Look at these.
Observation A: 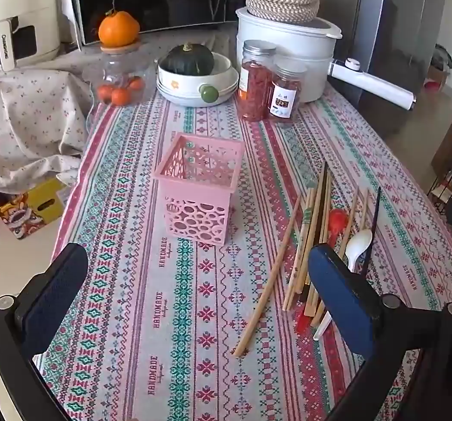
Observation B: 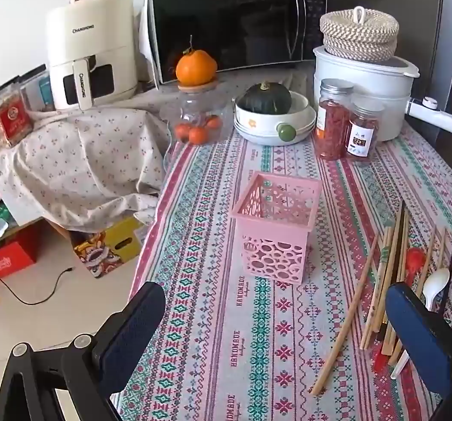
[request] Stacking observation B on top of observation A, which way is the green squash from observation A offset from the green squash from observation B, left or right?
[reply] left
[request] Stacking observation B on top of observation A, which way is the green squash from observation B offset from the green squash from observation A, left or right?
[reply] right
